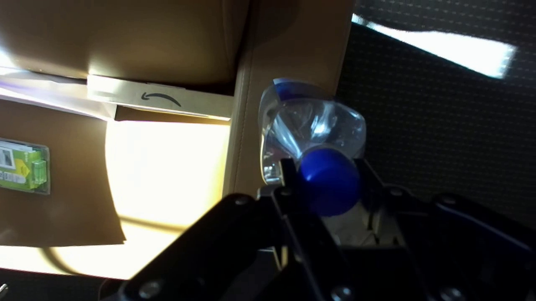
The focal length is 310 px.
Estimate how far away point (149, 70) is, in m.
0.316
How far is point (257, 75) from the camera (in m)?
0.302
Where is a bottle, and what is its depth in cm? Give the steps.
Location: (313, 130)
Edge pixels: (260, 142), (363, 154)
Span in the image = sqrt((363 - 260)**2 + (154 - 142)**2) = 104 px
Real span ~ 6.3 cm
Distance from the camera = focal length * real span / span in the image = 310 * 6.3 / 104 = 18.8 cm
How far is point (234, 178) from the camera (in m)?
0.344
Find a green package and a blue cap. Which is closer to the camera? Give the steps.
Green package: pixel (25, 157), depth ~ 55.1 cm
Blue cap: pixel (328, 172), depth ~ 14.4 cm
Compare the depths: 14.4 < 55.1
Closer: blue cap
